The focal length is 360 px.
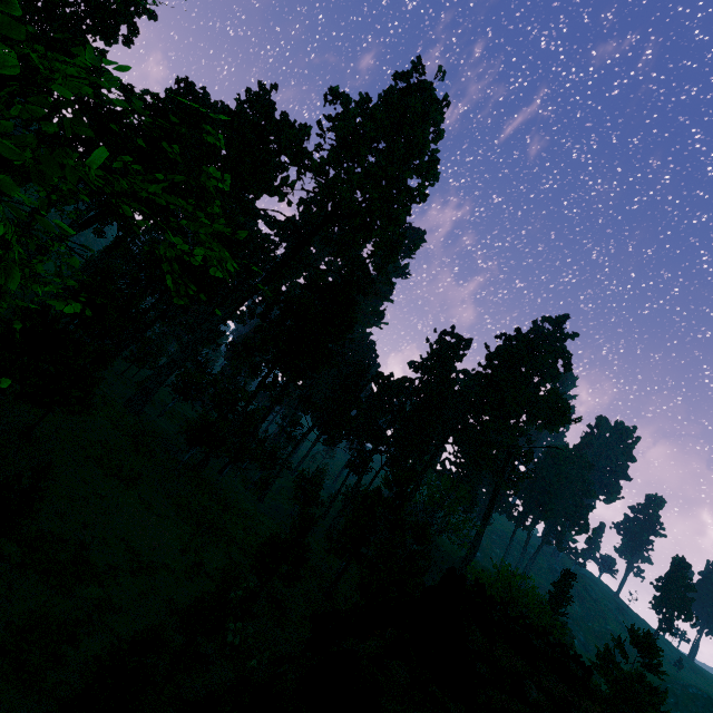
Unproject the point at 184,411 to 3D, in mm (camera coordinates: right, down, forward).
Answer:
(-27505, 8812, 56969)

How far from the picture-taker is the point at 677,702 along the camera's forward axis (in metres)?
66.8

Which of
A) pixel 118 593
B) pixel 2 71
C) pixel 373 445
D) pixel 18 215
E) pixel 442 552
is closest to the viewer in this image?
pixel 2 71

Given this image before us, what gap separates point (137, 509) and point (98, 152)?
24.3 metres

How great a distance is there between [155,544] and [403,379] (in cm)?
4211

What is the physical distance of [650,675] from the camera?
235ft

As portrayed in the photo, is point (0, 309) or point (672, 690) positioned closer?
point (0, 309)

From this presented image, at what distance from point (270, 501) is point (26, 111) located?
2196 inches

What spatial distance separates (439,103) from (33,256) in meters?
49.5

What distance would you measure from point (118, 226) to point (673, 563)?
12051 centimetres

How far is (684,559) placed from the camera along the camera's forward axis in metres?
79.1

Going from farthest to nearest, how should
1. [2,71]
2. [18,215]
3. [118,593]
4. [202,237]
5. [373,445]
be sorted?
[373,445] > [118,593] > [202,237] > [18,215] > [2,71]

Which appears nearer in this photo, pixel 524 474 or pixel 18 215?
pixel 18 215

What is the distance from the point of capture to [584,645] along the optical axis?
248 feet

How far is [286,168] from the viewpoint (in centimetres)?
4628

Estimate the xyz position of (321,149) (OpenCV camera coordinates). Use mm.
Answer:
(-4436, -26122, 45062)

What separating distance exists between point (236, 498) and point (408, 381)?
3008 cm

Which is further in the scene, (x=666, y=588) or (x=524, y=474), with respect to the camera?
(x=666, y=588)

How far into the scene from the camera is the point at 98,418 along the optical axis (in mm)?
27719

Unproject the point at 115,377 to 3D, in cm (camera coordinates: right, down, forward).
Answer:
(-2943, 251, 4350)

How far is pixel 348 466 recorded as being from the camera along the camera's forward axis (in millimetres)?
53219

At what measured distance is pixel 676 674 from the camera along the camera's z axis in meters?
79.6

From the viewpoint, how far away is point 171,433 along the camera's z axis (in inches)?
1620
